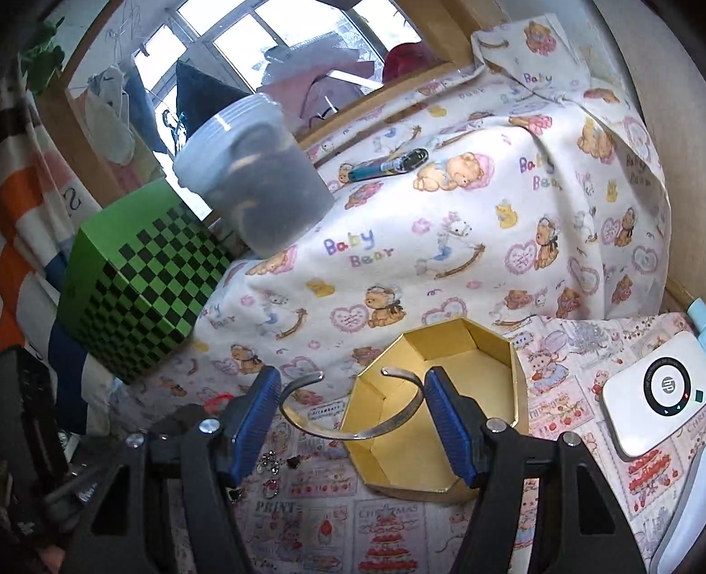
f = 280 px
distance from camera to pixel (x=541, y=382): 15.1 centimeters
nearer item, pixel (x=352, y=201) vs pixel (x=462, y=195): Pixel (x=462, y=195)
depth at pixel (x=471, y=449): 6.3 centimeters
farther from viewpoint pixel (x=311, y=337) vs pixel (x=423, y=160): Pixel (x=311, y=337)
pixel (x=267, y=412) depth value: 9.3 centimeters
